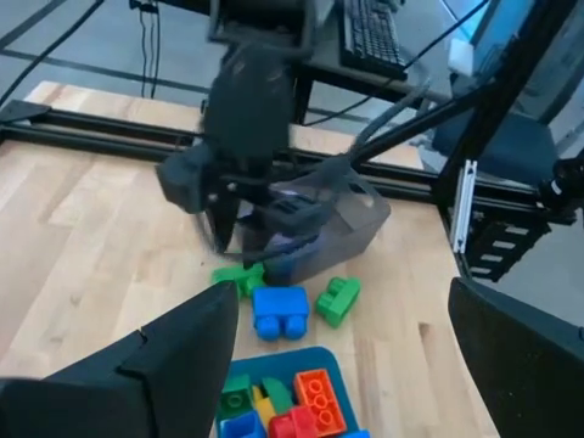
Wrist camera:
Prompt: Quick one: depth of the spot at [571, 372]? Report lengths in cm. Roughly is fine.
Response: 6

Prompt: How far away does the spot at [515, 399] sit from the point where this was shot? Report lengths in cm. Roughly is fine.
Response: 8

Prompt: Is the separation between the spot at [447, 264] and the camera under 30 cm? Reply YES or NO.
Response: NO

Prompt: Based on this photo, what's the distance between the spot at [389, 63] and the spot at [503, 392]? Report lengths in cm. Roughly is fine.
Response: 89

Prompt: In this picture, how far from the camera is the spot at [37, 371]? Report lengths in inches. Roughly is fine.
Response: 16

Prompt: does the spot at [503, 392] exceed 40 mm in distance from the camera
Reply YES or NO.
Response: YES

